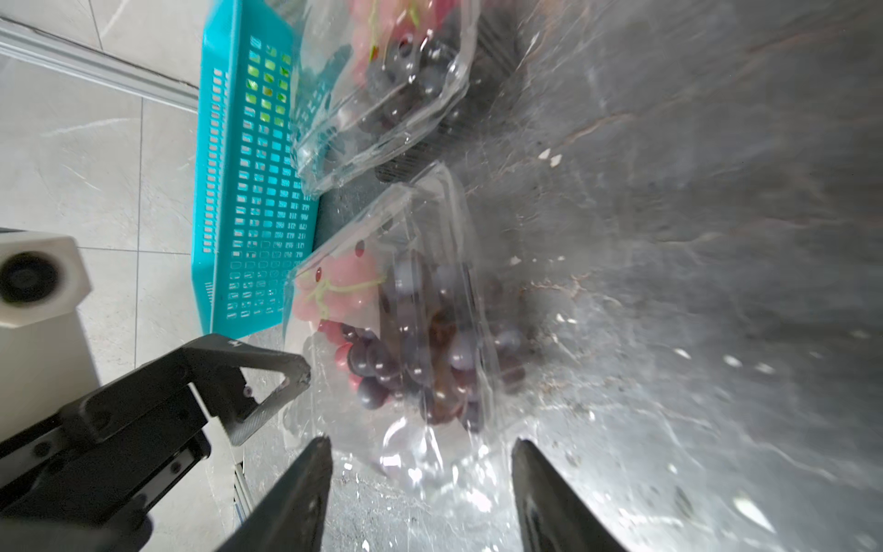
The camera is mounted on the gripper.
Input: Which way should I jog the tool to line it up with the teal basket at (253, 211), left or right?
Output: left
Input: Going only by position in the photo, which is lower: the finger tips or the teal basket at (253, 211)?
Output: the finger tips
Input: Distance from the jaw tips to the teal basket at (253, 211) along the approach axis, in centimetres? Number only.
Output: 23.9
